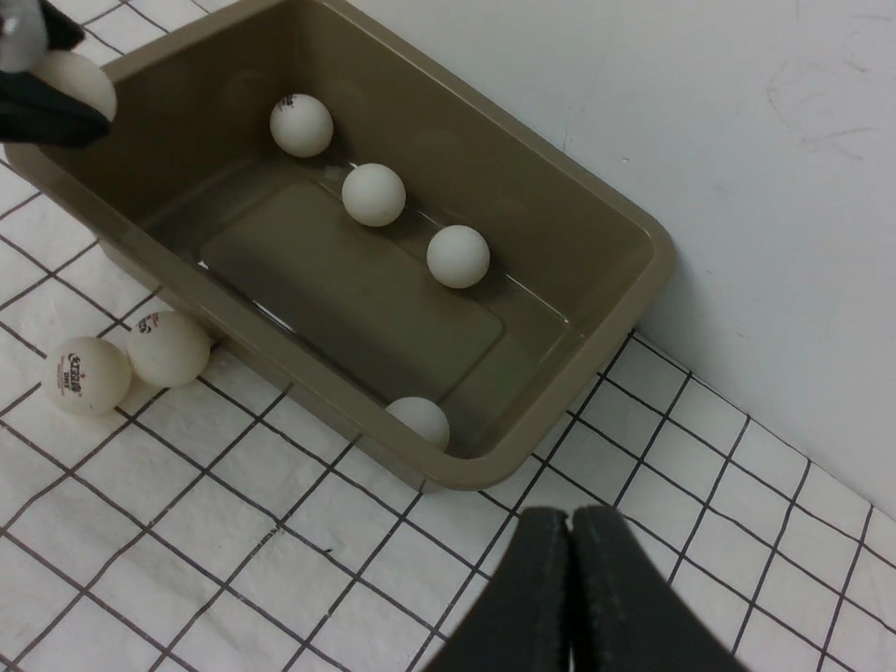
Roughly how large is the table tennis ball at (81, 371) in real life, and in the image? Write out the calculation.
True size ≈ 3.8 cm
Edge pixels: (57, 347), (115, 405)
Apparent size = √((115 − 57)² + (405 − 347)²) = 82 px
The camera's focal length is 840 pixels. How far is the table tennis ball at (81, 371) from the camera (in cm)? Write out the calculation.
Distance from the camera = focal length × true size ÷ apparent size = 840 × 3.8 ÷ 82 = 38.9 cm
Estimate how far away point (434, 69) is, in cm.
51.8
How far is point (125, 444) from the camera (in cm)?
43.2
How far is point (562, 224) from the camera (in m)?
0.530
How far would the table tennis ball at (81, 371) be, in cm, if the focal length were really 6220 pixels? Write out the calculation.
Distance from the camera = focal length × true size ÷ apparent size = 6220 × 3.8 ÷ 82 = 288.2 cm
